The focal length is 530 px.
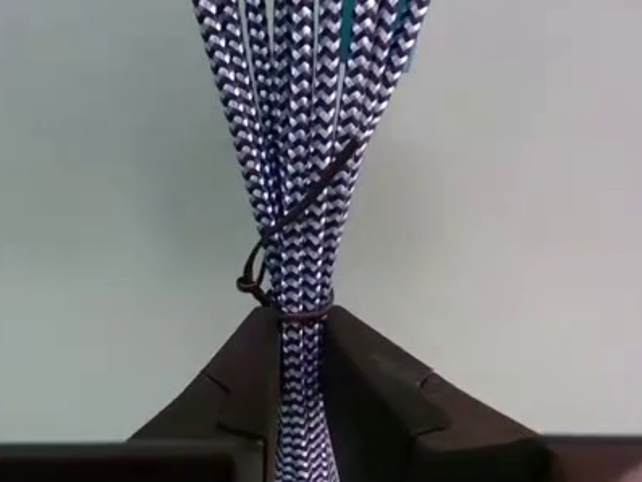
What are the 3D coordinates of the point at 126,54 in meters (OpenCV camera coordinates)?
(-0.048, -0.046, 0.124)

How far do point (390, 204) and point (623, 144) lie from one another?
6.7 centimetres

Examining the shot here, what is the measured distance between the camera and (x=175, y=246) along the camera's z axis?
141 mm

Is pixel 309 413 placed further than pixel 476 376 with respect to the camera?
No

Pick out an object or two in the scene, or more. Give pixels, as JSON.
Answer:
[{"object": "blue-white braided cable", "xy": [303, 138]}]

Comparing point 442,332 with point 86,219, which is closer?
point 86,219

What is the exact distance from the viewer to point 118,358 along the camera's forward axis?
0.15 metres

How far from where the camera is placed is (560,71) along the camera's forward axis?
14.6 centimetres

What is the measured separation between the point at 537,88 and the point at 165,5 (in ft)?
0.32

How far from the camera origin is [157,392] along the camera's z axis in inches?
6.07

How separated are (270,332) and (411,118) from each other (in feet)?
0.26

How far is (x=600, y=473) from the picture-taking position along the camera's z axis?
0.122 feet

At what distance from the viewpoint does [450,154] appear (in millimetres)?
148

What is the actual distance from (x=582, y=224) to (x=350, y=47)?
0.350 feet

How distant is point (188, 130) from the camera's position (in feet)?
0.43

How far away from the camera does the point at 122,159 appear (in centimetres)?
13.2

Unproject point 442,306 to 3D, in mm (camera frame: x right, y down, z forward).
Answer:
(36, 20, 162)

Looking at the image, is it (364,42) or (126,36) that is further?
(126,36)
